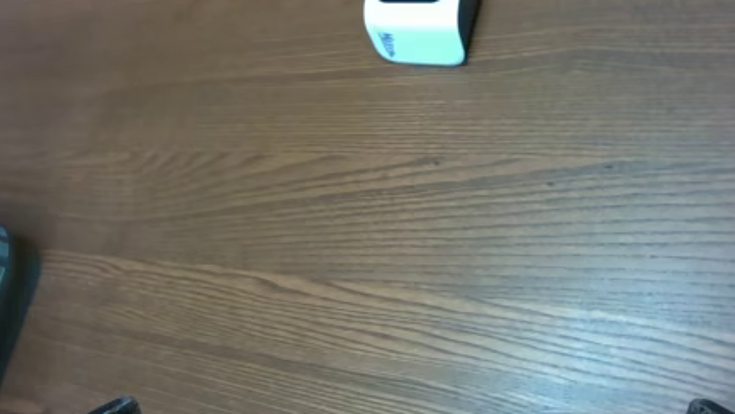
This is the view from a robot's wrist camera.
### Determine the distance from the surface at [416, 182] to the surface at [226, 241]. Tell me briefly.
Close to 20.3 centimetres.

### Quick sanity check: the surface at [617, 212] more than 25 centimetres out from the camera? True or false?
True

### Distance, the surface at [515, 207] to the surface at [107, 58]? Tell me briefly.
Around 56.9 centimetres.

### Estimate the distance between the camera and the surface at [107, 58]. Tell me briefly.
73.4 centimetres from the camera.

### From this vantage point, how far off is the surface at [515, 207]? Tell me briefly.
Close to 44.3 centimetres.

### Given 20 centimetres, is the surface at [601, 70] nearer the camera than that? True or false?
False

